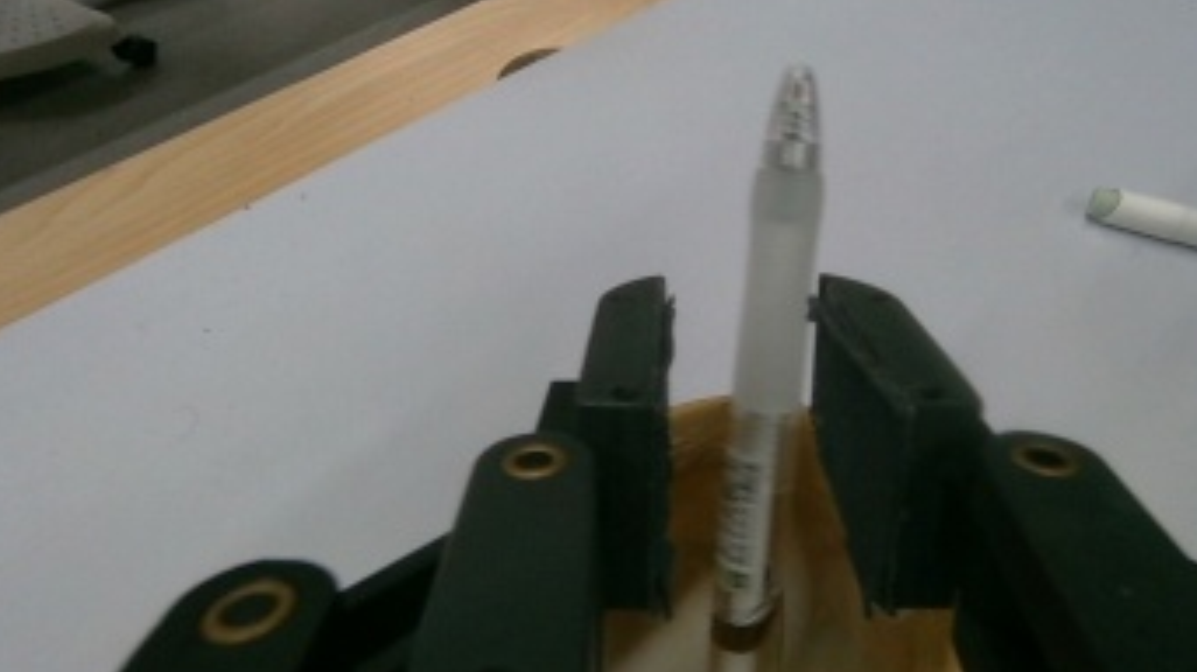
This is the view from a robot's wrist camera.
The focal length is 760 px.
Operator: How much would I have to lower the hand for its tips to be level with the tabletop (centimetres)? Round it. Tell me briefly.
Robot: To bring its tips level with the tabletop, the hand must descend 10 cm.
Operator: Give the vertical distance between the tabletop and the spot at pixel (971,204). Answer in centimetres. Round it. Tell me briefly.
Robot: Relative to the tabletop, the height of the spot at pixel (971,204) is 0 cm.
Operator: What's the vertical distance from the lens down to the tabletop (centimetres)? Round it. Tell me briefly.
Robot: The camera is 19 cm above the tabletop.
